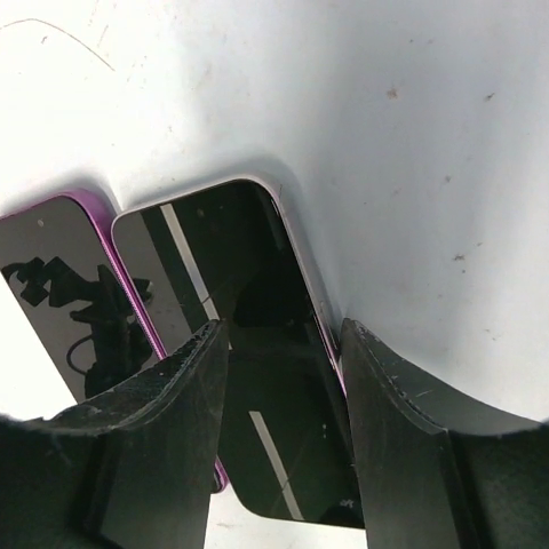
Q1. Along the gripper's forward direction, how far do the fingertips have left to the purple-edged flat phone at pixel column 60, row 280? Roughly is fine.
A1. around 3 cm

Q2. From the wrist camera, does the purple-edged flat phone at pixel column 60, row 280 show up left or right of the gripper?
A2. left

